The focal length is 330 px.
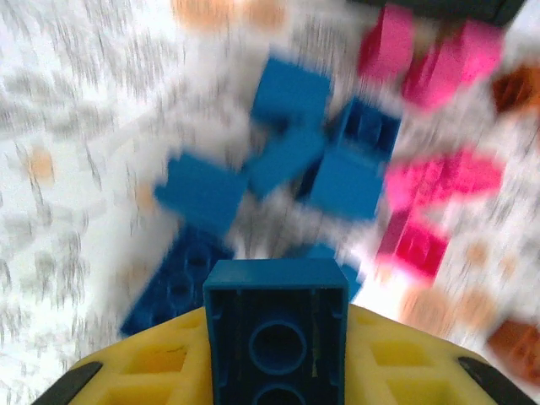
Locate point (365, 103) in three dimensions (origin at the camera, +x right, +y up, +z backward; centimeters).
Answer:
(5.2, 5.5, -18.2)

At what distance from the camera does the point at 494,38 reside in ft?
0.727

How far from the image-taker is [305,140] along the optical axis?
180 mm

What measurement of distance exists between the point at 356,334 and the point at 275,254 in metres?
0.128

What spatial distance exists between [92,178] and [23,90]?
0.062m

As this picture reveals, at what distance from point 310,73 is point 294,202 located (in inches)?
2.99

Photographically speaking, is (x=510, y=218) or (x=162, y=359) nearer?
(x=162, y=359)

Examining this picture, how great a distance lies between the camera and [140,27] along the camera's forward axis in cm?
20.2

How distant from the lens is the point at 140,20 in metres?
0.202

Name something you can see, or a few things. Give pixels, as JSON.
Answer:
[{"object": "blue brick", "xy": [276, 324]}]

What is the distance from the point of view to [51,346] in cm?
16.7

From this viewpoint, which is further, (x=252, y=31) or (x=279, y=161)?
(x=252, y=31)

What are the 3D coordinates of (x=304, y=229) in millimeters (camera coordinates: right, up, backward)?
(20, -16, -206)

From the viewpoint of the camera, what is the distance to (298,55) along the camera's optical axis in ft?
0.730

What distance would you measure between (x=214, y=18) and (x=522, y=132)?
0.810 feet

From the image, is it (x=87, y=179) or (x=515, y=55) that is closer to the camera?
(x=87, y=179)

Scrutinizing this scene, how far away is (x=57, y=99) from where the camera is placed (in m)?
0.185

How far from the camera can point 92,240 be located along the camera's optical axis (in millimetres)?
179
